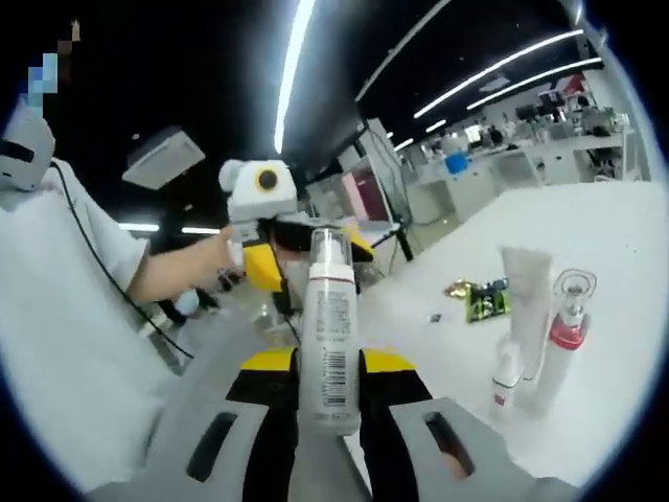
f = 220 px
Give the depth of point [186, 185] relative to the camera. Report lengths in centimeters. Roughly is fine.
319 cm
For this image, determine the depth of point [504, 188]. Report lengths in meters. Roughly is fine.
1.54 m
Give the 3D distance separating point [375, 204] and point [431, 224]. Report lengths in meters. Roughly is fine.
3.13 m
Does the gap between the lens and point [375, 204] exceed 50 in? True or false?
False
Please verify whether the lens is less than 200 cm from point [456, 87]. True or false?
False
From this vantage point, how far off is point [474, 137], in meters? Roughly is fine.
3.61 m
